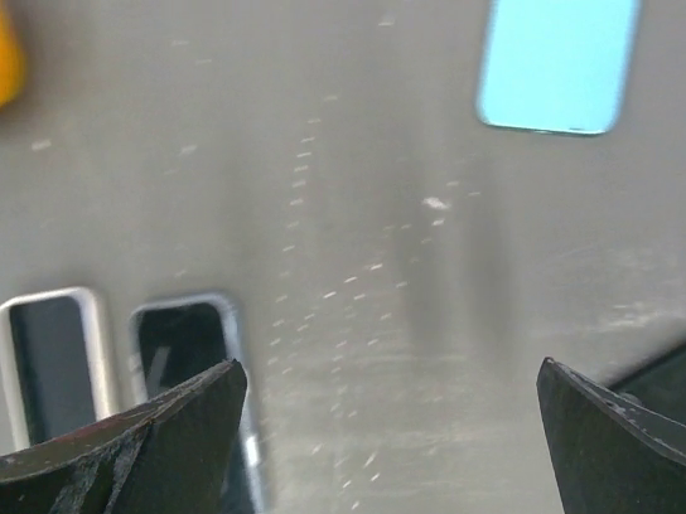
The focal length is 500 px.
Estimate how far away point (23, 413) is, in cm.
34.5
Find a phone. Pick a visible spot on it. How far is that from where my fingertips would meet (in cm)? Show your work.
Where the fingertips would meet: at (391, 372), depth ~ 14.9 cm
Phone: at (556, 62), depth ~ 25.4 cm
Ahead = object depth - fingertip depth = 25.4 - 14.9 = 10.5 cm
Right of the fingertips ~ 8.3 cm
Down from the fingertips ~ -14.6 cm
Total distance = sqrt(ahead**2 + right**2 + down**2) = sqrt(10.5**2 + 8.3**2 + (-14.6)**2) = 19.8 cm
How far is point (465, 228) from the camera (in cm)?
27.4
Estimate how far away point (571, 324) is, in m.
0.265
